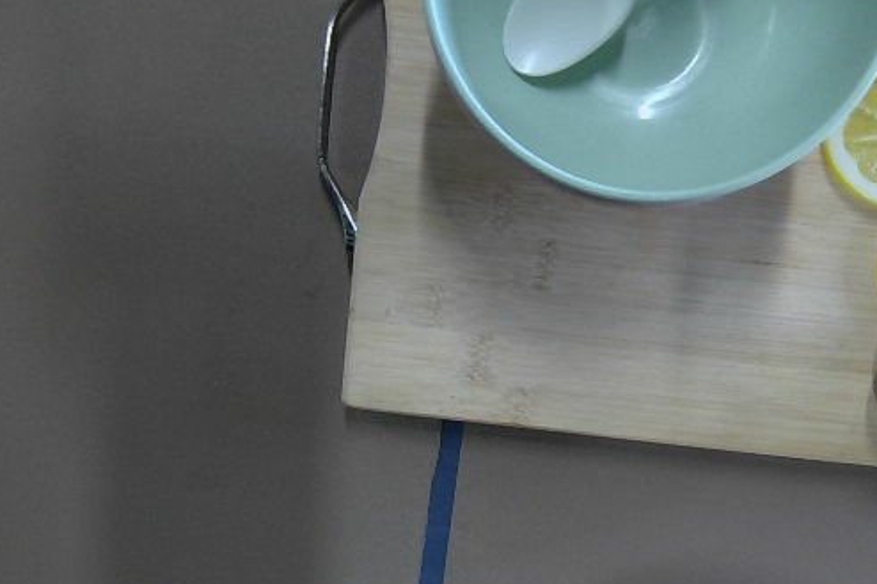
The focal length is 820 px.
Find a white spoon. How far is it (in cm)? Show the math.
Location: (574, 0)
Edges: (506, 15), (627, 15)
Apparent size = 627 - 506 = 121 px
Actual size ~ 3.9 cm
Depth = focal length * actual size / apparent size = 820 * 3.9 / 121 = 26.4 cm
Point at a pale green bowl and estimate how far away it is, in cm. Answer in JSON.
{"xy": [742, 57], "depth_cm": 27.2}
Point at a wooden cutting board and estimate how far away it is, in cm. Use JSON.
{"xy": [723, 323], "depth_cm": 31.5}
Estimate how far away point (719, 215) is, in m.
0.311
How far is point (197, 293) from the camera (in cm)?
32.1
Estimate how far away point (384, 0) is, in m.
0.300
